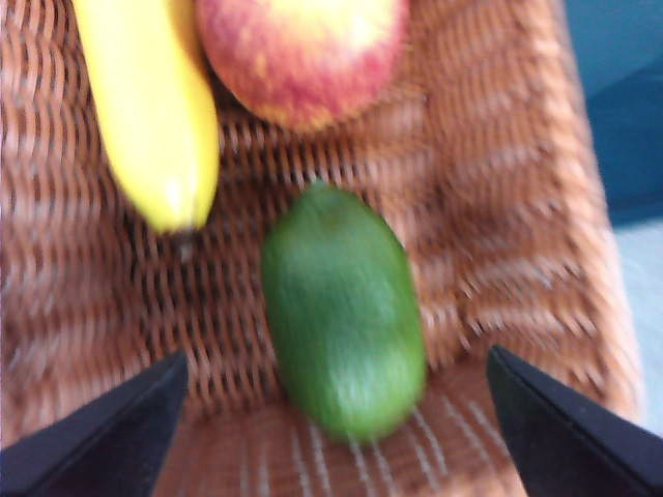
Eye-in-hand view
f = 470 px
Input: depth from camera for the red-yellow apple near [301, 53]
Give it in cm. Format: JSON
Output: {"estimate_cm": 14.0}
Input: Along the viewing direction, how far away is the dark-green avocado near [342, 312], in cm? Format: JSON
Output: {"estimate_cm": 14.3}
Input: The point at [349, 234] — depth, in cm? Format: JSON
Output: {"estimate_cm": 14.8}
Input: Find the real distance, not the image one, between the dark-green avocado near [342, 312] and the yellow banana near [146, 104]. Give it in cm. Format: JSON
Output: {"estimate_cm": 9.2}
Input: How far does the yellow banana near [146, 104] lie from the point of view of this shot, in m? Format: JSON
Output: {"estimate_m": 0.153}
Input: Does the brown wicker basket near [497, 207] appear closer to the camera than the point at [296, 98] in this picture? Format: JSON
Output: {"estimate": false}
